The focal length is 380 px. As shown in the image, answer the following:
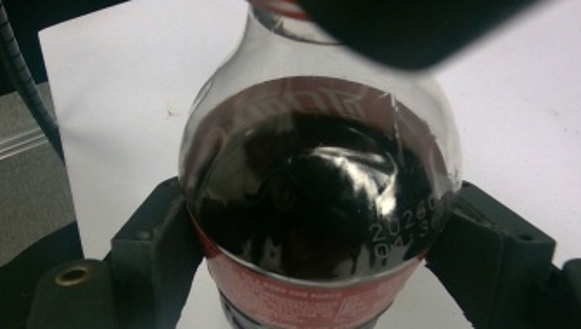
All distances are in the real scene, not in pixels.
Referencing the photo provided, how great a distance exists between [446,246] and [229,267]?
0.052 metres

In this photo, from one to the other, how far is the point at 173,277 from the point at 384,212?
4.6 cm

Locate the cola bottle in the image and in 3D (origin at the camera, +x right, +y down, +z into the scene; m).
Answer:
(319, 220), at (0.005, 0.010, 0.069)

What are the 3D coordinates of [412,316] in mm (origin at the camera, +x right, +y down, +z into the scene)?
(59, 74, 182)

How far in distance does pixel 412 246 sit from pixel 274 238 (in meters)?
0.028

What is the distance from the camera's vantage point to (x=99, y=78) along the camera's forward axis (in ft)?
1.042

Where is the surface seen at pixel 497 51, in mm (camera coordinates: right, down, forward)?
(163, -89, 304)

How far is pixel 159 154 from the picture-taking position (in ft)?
0.852

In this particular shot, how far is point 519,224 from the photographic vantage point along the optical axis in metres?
0.077

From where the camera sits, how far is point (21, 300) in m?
0.274

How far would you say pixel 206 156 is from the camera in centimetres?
7.6

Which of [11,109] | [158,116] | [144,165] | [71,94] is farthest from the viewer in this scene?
[11,109]

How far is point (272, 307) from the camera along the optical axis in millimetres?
82

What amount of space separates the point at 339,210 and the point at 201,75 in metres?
0.270

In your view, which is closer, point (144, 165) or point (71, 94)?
point (144, 165)

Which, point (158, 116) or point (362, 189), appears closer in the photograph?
point (362, 189)

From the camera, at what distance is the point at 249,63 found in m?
0.068

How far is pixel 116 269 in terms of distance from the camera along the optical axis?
0.228 ft
